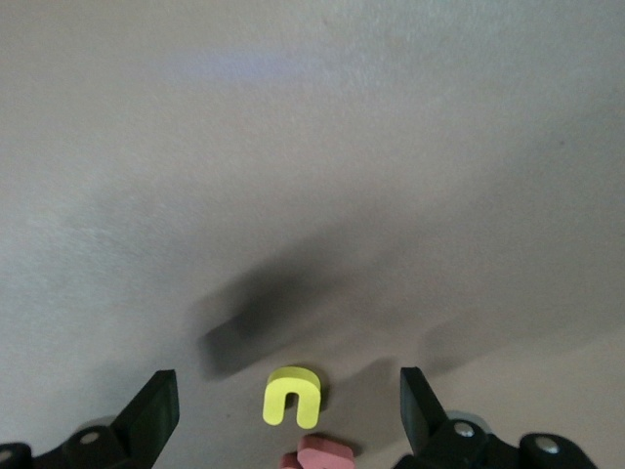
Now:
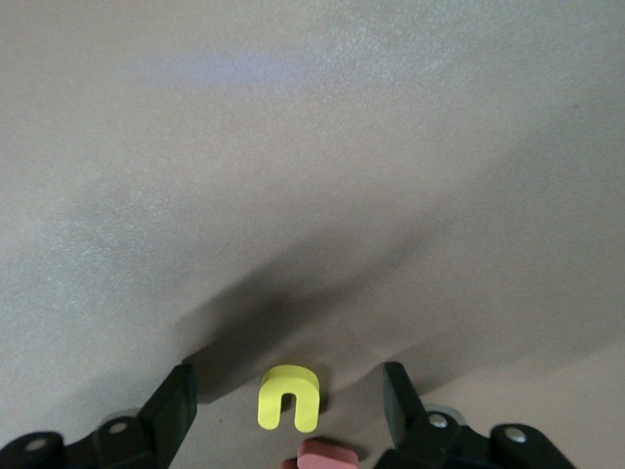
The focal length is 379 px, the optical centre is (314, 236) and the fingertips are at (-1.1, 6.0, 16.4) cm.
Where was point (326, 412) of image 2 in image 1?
[327, 410]
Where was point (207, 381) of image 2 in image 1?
[213, 375]
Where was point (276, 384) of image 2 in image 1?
[281, 384]
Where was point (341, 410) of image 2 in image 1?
[340, 409]
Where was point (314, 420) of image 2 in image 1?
[315, 418]
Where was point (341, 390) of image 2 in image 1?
[341, 390]
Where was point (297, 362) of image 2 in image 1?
[300, 360]
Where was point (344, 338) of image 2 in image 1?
[346, 336]
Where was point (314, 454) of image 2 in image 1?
[314, 449]
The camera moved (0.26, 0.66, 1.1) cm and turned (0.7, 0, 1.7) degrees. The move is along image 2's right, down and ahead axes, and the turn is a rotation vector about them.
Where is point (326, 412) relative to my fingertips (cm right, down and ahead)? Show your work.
Same point in image 1: (327, 410)
Lens distortion: small
With the camera's turn undone = (327, 410) rotated by (-0.7, 0, -1.7) degrees = (332, 415)
Disparity in x = 332 − 326 = 6 px, too small to triangulate
Estimated depth ≈ 15.3 cm
Right of the camera = (x − centre x) × depth ÷ focal length = (326 − 314) × 15.3 ÷ 379 = 0.5 cm
Down from the camera = (y − centre y) × depth ÷ focal length = (412 − 236) × 15.3 ÷ 379 = 7.1 cm
From the fingertips = (right, down, depth) − fingertips = (0.5, 7.1, 15.3) − (-1.1, 6.0, 16.4) = (1.6, 1.1, -1.1) cm
Between the fingers? maybe
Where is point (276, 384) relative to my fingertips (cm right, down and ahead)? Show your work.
Same point in image 1: (281, 384)
Lens distortion: small
With the camera's turn undone = (281, 384) rotated by (-0.7, 0, -1.7) degrees = (285, 390)
Disparity in x = 285 − 276 = 9 px, too small to triangulate
Estimated depth ≈ 14.2 cm
Right of the camera = (x − centre x) × depth ÷ focal length = (276 − 314) × 14.2 ÷ 379 = -1.4 cm
Down from the camera = (y − centre y) × depth ÷ focal length = (384 − 236) × 14.2 ÷ 379 = 5.5 cm
From the fingertips = (right, down, depth) − fingertips = (-1.4, 5.5, 14.2) − (-1.1, 6.0, 16.4) = (-0.3, -0.5, -2.2) cm
Between the fingers? yes
